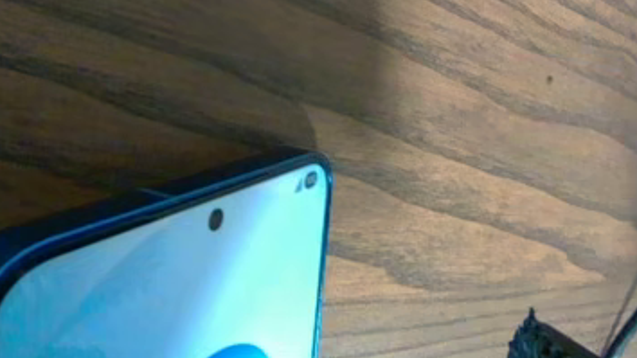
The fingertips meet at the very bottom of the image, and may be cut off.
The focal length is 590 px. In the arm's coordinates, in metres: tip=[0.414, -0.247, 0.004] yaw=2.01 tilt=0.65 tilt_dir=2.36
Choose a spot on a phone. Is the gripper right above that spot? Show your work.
Phone: at (125, 328)
Spot straight below the gripper: (259, 340)
Offset right in the image ≈ -0.025 m
Offset up in the image ≈ 0.015 m
Image right, in the arm's axes = (cos(yaw), sin(yaw)) = (cos(2.01), sin(2.01)) = (-0.425, 0.905)
Image up, in the arm's axes = (-sin(yaw), cos(yaw)) = (-0.905, -0.425)
Move = offset right · image right + offset up · image up = -0.025 · (-0.425, 0.905) + 0.015 · (-0.905, -0.425) = (-0.003, -0.029) m
New position = tip + move = (0.414, -0.247) + (-0.003, -0.029) = (0.411, -0.276) m
Distance to move = √((-0.003)² + (-0.029)²) = 0.029 m
Lined up (within 0.02 m)? 0.029 ≥ 0.02, so no
